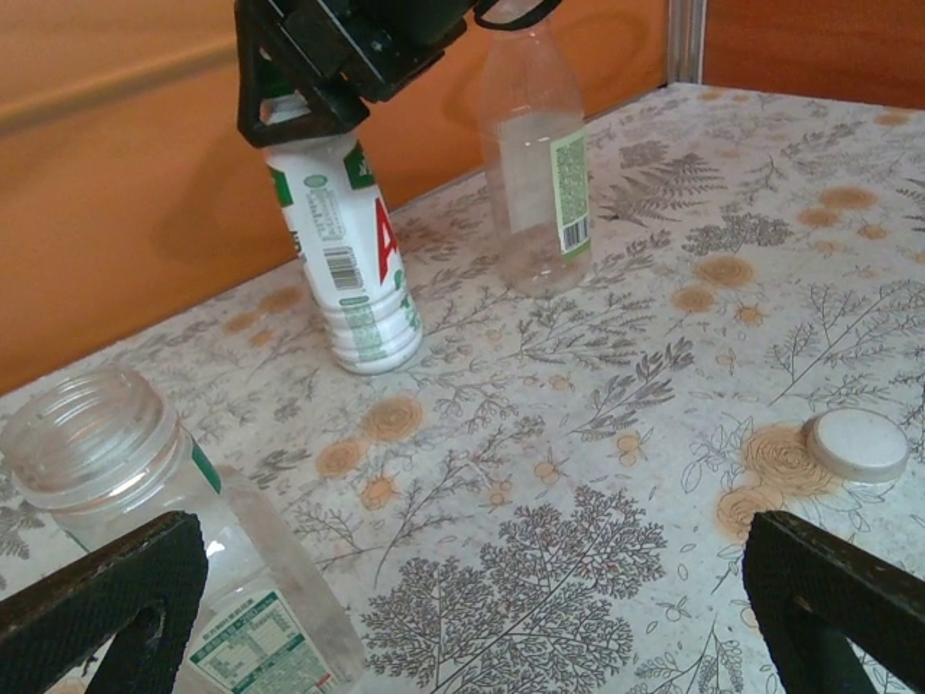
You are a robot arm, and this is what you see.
If you cut out the cap at (x=856, y=441) and the white bottle at (x=336, y=213) and pasted them in a row reversing their left-to-right order, which would be leftmost, the cap at (x=856, y=441) or the white bottle at (x=336, y=213)? the cap
If someone blew on the cap at (x=856, y=441) from the side facing the middle of the photo, which way would it drift in the image, left or right? right
